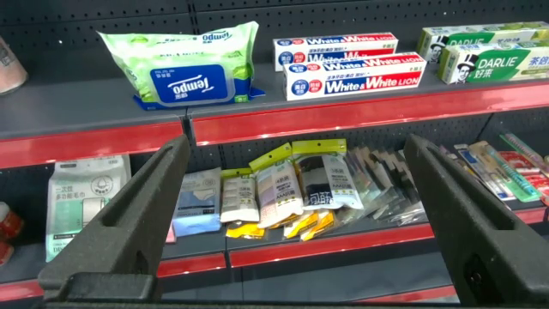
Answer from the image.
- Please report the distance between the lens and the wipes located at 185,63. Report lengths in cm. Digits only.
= 36.2
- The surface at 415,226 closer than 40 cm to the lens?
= No
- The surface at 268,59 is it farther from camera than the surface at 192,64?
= Yes
